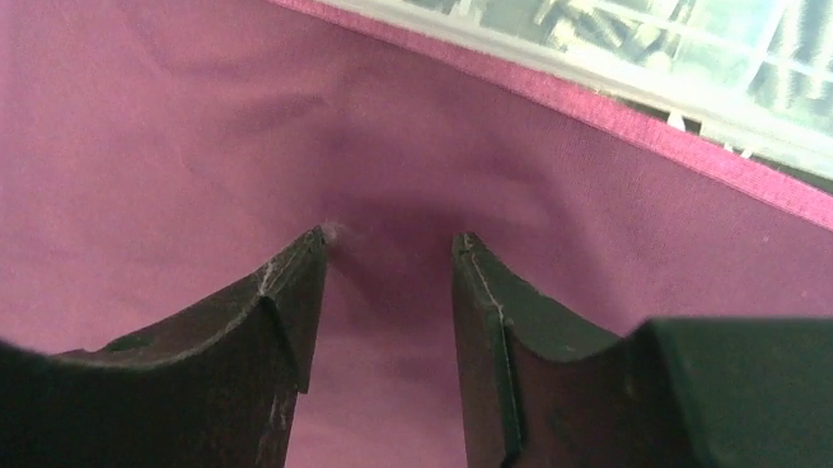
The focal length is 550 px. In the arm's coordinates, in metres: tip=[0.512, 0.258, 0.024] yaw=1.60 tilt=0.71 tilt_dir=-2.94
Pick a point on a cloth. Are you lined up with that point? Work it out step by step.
Cloth: at (132, 120)
Going straight down, the gripper lands at: (388, 235)
Offset right in the image ~ -0.074 m
Offset up in the image ~ 0.032 m
Image right, in the arm's axes = (cos(yaw), sin(yaw)) = (cos(1.60), sin(1.60)) = (-0.029, 1.000)
Image up, in the arm's axes = (-sin(yaw), cos(yaw)) = (-1.000, -0.029)
Move = offset right * image right + offset up * image up = -0.074 * (-0.029, 1.000) + 0.032 * (-1.000, -0.029) = (-0.030, -0.075) m
Goal = tip + move = (0.512, 0.258) + (-0.030, -0.075) = (0.482, 0.183) m
Distance to move = sqrt((-0.030)**2 + (-0.075)**2) = 0.081 m
Lined up (within 0.02 m)? 0.081 >= 0.02, so no
